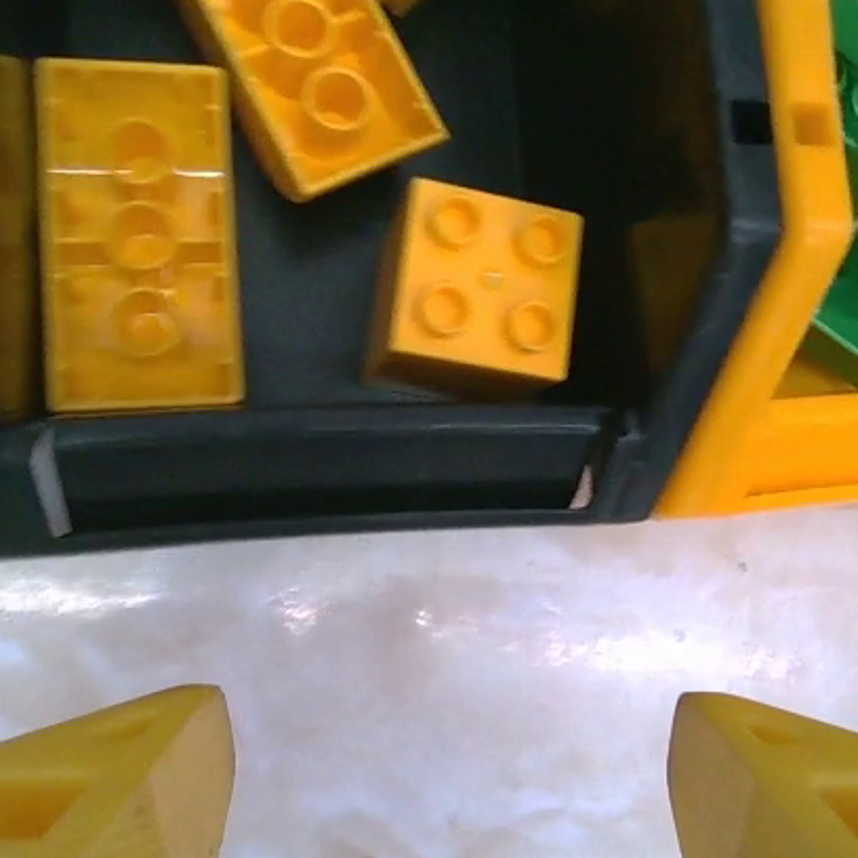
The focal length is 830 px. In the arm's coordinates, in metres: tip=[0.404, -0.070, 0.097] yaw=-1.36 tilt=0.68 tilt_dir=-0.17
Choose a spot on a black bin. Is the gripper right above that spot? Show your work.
Black bin: at (314, 482)
Going straight down, the gripper lands at: (335, 657)
Offset right in the picture ~ -0.011 m
Offset up in the picture ~ 0.032 m
Picture right, in the arm's axes = (cos(yaw), sin(yaw)) = (cos(-1.36), sin(-1.36)) = (0.209, -0.978)
Picture up, in the arm's axes = (-sin(yaw), cos(yaw)) = (0.978, 0.209)
Move = offset right * picture right + offset up * picture up = -0.011 * (0.209, -0.978) + 0.032 * (0.978, 0.209) = (0.029, 0.017) m
Target = tip + move = (0.404, -0.070) + (0.029, 0.017) = (0.433, -0.053) m
Distance to move = sqrt(0.029**2 + 0.017**2) = 0.034 m
Lined up (within 0.02 m)? 0.034 >= 0.02, so no
